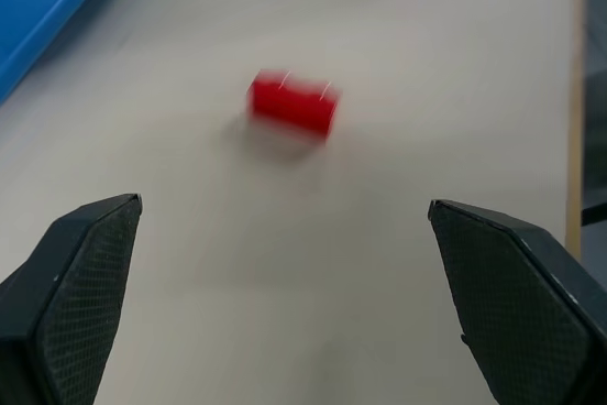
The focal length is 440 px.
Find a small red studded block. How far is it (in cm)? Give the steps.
Location: (283, 99)
Endpoints: (250, 91), (333, 112)
Size in pixels = sqrt((333 - 250)**2 + (112 - 91)**2) = 86 px
Actual size ~ 3.3 cm
Distance = focal length * actual size / size in pixels = 440 * 3.3 / 86 = 16.9 cm
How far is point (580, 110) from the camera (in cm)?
15.9
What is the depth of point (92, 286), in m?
0.070
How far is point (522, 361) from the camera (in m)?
0.067
